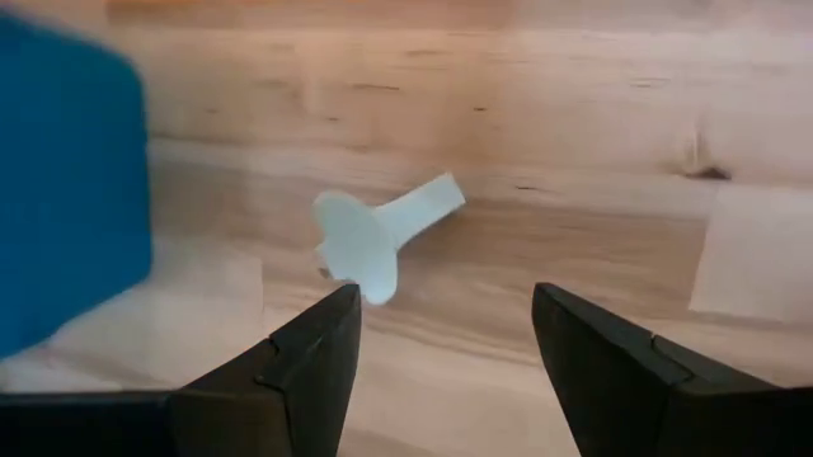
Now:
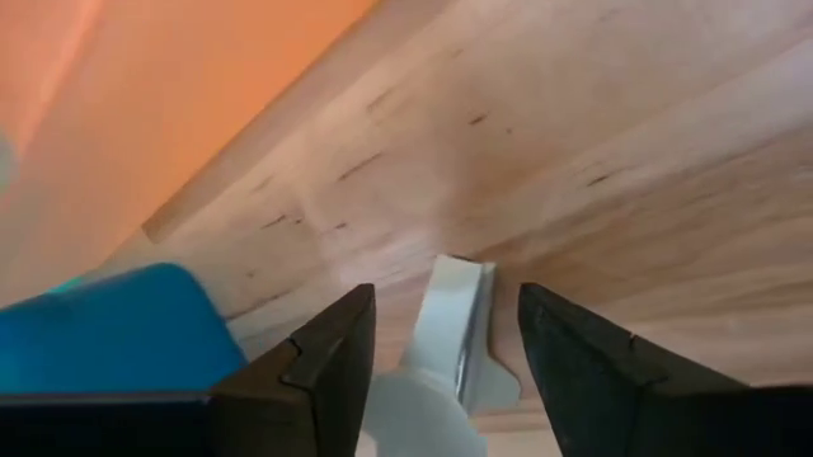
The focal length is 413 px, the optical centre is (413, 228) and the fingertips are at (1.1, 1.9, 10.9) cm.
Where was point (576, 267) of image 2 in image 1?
[482, 234]
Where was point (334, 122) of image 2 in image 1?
[376, 45]
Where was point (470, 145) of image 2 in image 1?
[464, 122]
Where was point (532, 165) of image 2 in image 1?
[494, 157]
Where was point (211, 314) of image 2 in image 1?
[139, 127]
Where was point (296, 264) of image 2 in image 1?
[268, 127]
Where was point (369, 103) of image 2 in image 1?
[412, 50]
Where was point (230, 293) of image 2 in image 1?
[175, 117]
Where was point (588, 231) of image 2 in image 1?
[499, 215]
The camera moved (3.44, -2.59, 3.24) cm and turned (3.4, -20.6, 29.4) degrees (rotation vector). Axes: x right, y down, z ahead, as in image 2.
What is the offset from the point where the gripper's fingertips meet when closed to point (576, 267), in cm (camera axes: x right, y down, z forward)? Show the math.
In image 1: (482, 234)
Lens distortion: small
With the camera's turn undone = (482, 234) rotated by (-3.4, 20.6, -29.4) degrees = (644, 180)
Disparity in y = 180 − 267 = -87 px
Pixels from centre = 180 − 228 = -48 px
Depth = (focal length × move down − pixels from centre × move ahead) / disparity = (413 × (-2.59) − (-48) × 3.24) / (-87) = (-1069.67 − (-155.52)) / (-87) = -914.15 / (-87) = 10.5 cm
Right of the camera = (x − centre x) × depth / focal length = (576 − 413) × 10.5 / 413 = 4.1 cm
Down from the camera = (y − centre y) × depth / focal length = (267 − 228) × 10.5 / 413 = 1.0 cm
From the fingertips = (right, down, depth) − fingertips = (4.1, 1.0, 10.5) − (1.1, 1.9, 10.9) = (3.0, -0.9, -0.4) cm
Between the fingers? maybe
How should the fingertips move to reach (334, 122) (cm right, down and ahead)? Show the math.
In image 1: (376, 45)
Lens distortion: small
With the camera's turn undone = (376, 45) rotated by (-3.4, 20.6, -29.4) degrees = (441, 77)
Disparity in x = 441 − 334 = 107 px
Pixels from centre = 441 − 413 = 28 px
Depth = (focal length × move right − pixels from centre × move ahead) / disparity = (413 × 3.44 − 28 × 3.24) / 107 = (1420.72 − 90.72) / 107 = 1330 / 107 = 12.4 cm
Right of the camera = (x − centre x) × depth / focal length = (334 − 413) × 12.4 / 413 = -2.4 cm
Down from the camera = (y − centre y) × depth / focal length = (122 − 228) × 12.4 / 413 = -3.2 cm
From the fingertips = (right, down, depth) − fingertips = (-2.4, -3.2, 12.4) − (1.1, 1.9, 10.9) = (-3.5, -5.1, 1.5) cm
Between the fingers? no
